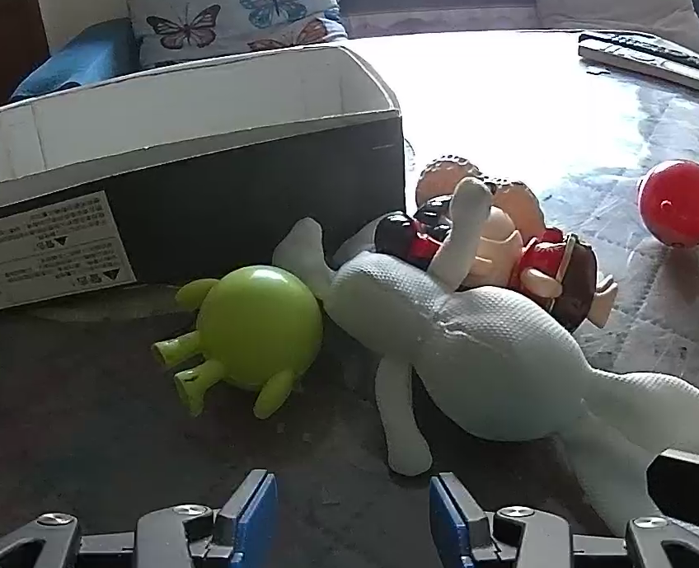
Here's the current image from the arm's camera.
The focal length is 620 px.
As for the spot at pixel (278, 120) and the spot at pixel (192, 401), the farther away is the spot at pixel (278, 120).
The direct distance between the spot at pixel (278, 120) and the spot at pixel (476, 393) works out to 322mm.
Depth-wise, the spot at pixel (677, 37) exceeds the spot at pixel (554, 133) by 1284mm.
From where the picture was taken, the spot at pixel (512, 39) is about 693mm away.
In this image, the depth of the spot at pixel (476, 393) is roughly 194mm.
